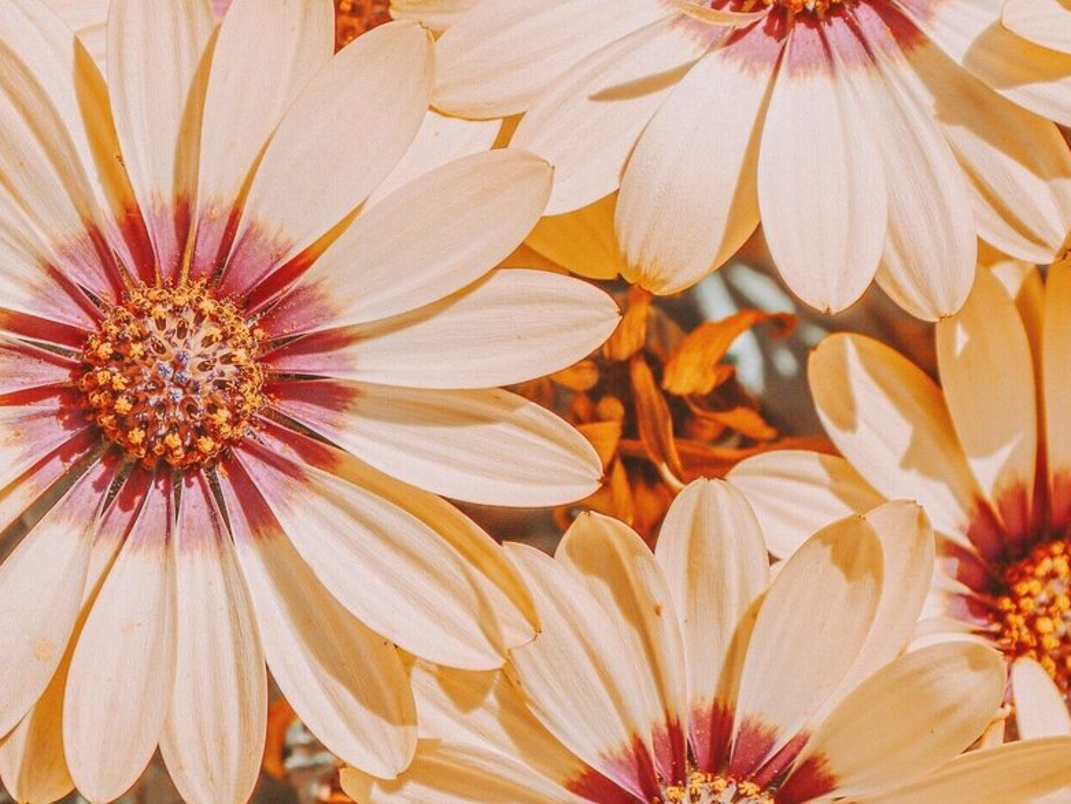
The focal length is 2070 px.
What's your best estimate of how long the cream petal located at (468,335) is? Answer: ~2.5 centimetres
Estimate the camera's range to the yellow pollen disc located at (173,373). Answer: ~15.7 centimetres
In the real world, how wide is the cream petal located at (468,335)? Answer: ~0.7 centimetres
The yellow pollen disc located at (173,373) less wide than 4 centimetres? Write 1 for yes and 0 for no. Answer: 1
